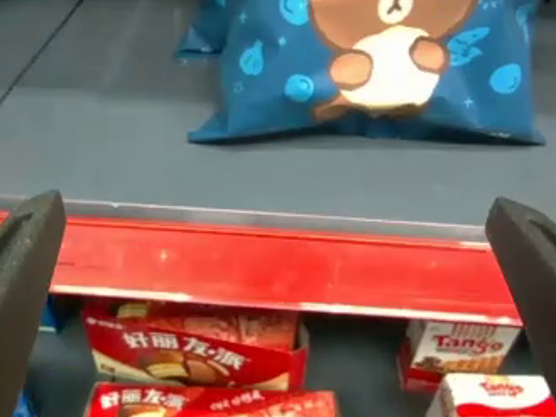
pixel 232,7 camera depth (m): 0.316
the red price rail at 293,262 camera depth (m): 0.274
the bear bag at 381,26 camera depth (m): 0.305
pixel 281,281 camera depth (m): 0.277
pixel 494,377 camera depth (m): 0.545
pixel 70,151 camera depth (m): 0.313
